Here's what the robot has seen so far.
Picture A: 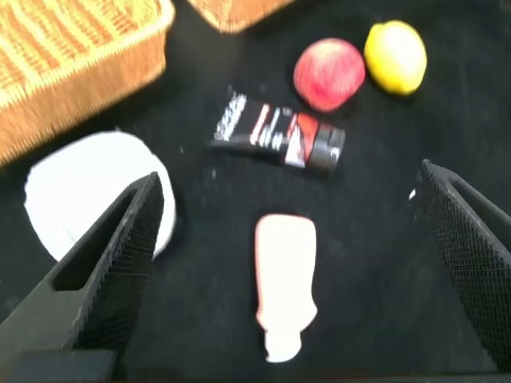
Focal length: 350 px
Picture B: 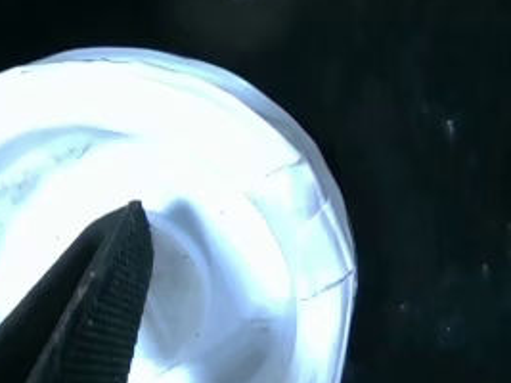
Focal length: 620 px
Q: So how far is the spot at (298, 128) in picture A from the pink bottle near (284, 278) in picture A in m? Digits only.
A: 0.138
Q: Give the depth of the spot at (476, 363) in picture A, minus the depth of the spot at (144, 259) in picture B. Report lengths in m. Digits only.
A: 0.213
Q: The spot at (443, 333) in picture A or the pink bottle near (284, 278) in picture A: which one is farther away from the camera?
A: spot at (443, 333) in picture A
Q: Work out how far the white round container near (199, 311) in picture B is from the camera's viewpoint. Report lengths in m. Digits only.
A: 0.143
